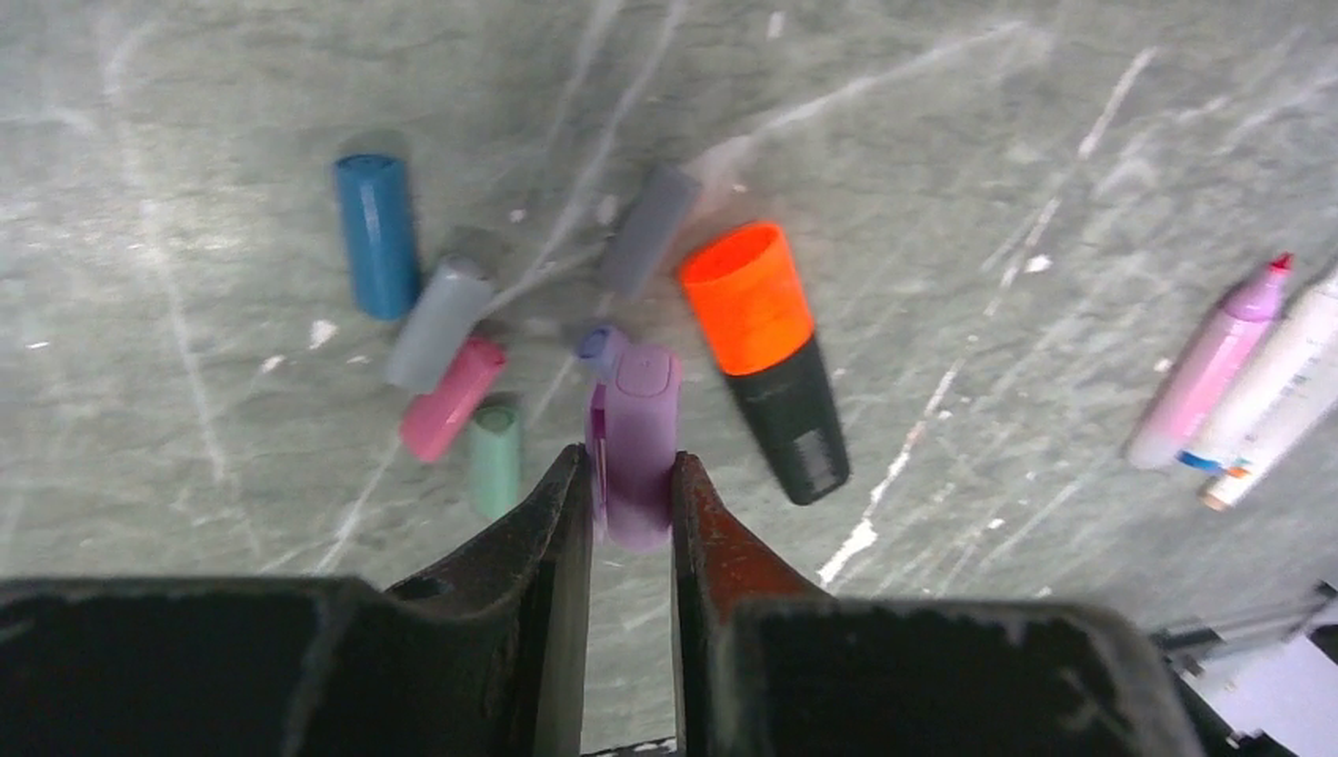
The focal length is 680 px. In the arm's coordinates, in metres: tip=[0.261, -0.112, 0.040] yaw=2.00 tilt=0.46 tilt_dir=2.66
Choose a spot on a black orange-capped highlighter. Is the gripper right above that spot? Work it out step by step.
Black orange-capped highlighter: at (740, 283)
Going straight down, the gripper lands at: (639, 462)
Gap right in the image ≈ 0.032 m
Gap up in the image ≈ 0.028 m
Image right, in the arm's axes = (cos(yaw), sin(yaw)) = (cos(2.00), sin(2.00)) = (-0.416, 0.909)
Image up, in the arm's axes = (-sin(yaw), cos(yaw)) = (-0.909, -0.416)
Move = gap right · image right + gap up · image up = 0.032 · (-0.416, 0.909) + 0.028 · (-0.909, -0.416) = (-0.039, 0.017) m
Goal = tip + move = (0.261, -0.112) + (-0.039, 0.017) = (0.222, -0.095) m
Length of the move = √((-0.039)² + 0.017²) = 0.043 m
Lined up (within 0.02 m)? 0.043 ≥ 0.02, so no
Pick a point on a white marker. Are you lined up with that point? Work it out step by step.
White marker: at (1285, 363)
Going straight down, the gripper lands at: (639, 462)
Gap right in the image ≈ 0.310 m
Gap up in the image ≈ -0.060 m (measured parallel to the ground, though from here the point appears above the landing spot)
Image right, in the arm's axes = (cos(yaw), sin(yaw)) = (cos(2.00), sin(2.00)) = (-0.416, 0.909)
Image up, in the arm's axes = (-sin(yaw), cos(yaw)) = (-0.909, -0.416)
Move = gap right · image right + gap up · image up = 0.310 · (-0.416, 0.909) + (-0.060) · (-0.909, -0.416) = (-0.074, 0.307) m
Goal = tip + move = (0.261, -0.112) + (-0.074, 0.307) = (0.187, 0.195) m
Length of the move = √((-0.074)² + 0.307²) = 0.316 m
Lined up (within 0.02 m)? 0.316 ≥ 0.02, so no
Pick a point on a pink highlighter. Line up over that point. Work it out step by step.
Pink highlighter: at (1228, 338)
Going straight down, the gripper lands at: (639, 462)
Gap right in the image ≈ 0.252 m
Gap up in the image ≈ -0.035 m (measured parallel to the ground, though from here the point appears above the landing spot)
Image right, in the arm's axes = (cos(yaw), sin(yaw)) = (cos(2.00), sin(2.00)) = (-0.416, 0.909)
Image up, in the arm's axes = (-sin(yaw), cos(yaw)) = (-0.909, -0.416)
Move = gap right · image right + gap up · image up = 0.252 · (-0.416, 0.909) + (-0.035) · (-0.909, -0.416) = (-0.073, 0.244) m
Goal = tip + move = (0.261, -0.112) + (-0.073, 0.244) = (0.188, 0.132) m
Length of the move = √((-0.073)² + 0.244²) = 0.255 m
Lined up already (within 0.02 m)? 0.255 ≥ 0.02, so no
